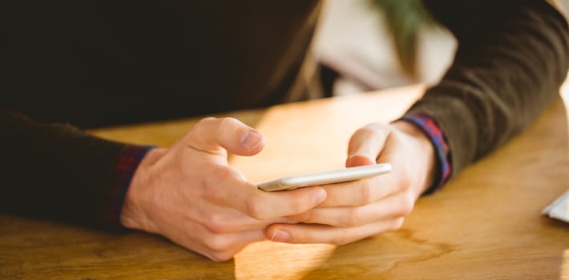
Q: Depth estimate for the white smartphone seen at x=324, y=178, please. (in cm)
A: Approx. 68.9 centimeters
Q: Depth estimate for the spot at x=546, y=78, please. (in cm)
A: Approx. 102.1 centimeters
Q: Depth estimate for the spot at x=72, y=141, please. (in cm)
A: Approx. 84.0 centimeters
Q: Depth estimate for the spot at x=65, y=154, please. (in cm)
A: Approx. 83.1 centimeters
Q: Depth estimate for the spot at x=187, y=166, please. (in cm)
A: Approx. 79.1 centimeters
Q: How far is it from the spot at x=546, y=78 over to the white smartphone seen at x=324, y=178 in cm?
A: Approx. 46.6 centimeters
